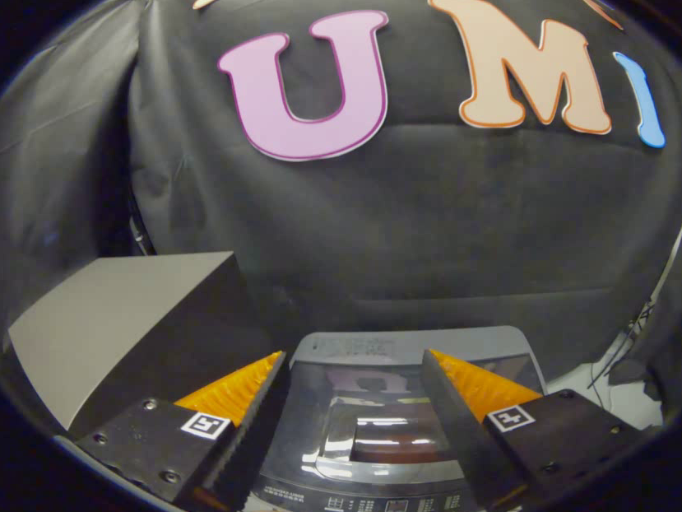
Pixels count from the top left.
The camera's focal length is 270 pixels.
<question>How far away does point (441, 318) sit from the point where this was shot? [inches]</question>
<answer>18.6 in</answer>
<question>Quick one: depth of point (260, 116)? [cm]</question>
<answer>35.4 cm</answer>
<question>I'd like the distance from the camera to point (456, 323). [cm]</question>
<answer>47.1 cm</answer>
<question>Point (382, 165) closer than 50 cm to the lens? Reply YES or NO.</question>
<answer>YES</answer>
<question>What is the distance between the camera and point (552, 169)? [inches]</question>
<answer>11.2 in</answer>
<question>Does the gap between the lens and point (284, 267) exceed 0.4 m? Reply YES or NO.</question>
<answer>YES</answer>
